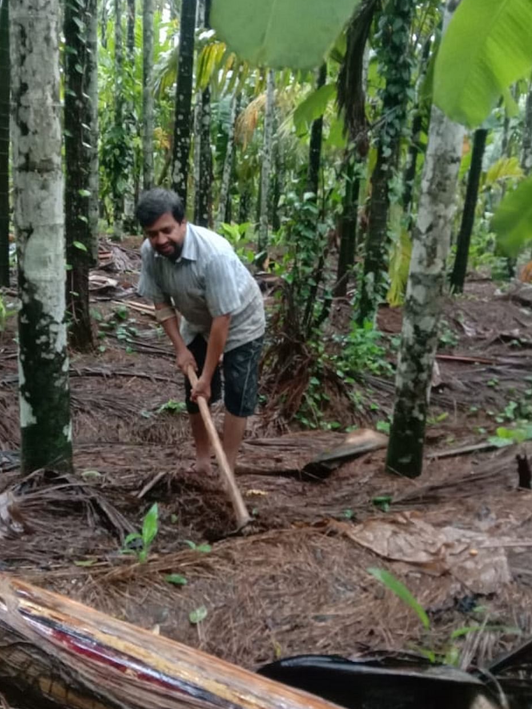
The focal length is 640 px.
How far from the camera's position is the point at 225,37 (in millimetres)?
951

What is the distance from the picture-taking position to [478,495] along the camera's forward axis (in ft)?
12.1

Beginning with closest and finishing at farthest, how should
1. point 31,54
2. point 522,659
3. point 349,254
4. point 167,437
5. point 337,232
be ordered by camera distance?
point 522,659, point 31,54, point 167,437, point 337,232, point 349,254

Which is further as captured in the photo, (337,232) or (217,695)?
(337,232)

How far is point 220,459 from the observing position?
3.59 metres

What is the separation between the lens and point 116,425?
510cm

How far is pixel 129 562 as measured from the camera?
2807mm

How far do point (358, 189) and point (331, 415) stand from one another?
2579 millimetres

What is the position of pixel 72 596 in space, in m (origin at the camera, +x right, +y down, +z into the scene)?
(-0.73, 0.91, 2.44)

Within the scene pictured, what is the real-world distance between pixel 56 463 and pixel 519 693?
2.38 m

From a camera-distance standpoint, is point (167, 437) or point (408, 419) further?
point (167, 437)

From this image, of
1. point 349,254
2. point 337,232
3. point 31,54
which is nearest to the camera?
point 31,54

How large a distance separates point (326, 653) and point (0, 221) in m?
6.23

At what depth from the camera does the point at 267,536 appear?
3.09 m

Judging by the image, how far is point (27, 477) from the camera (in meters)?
3.31

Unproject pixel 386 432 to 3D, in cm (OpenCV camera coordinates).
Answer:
(96, 62, 517)

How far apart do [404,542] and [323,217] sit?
371 centimetres

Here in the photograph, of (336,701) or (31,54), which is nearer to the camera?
(336,701)

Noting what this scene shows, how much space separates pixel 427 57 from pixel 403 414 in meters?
6.02

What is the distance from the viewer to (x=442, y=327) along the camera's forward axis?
323 inches

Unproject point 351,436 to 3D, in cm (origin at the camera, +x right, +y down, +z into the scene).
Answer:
(63, 61, 481)

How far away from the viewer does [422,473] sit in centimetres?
419

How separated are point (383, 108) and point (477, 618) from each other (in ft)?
16.4
